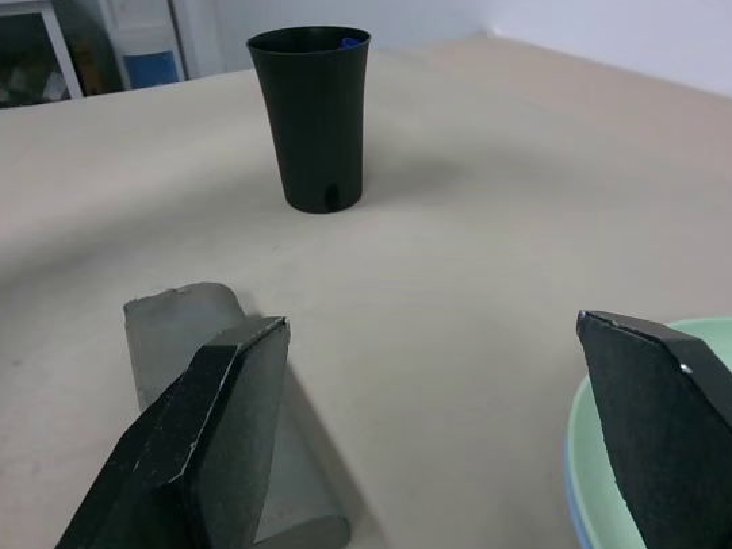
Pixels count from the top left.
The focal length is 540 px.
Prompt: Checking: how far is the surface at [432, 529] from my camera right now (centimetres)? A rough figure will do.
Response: About 19 cm from the camera.

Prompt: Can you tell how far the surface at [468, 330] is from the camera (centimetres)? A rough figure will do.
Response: It's about 27 cm away.

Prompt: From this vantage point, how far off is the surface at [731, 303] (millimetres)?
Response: Around 279 mm.

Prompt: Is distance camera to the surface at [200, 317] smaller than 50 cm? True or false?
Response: True

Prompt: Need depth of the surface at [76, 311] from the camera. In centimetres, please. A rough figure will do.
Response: Roughly 30 cm.

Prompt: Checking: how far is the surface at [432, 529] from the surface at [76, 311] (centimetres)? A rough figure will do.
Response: That's roughly 23 cm.

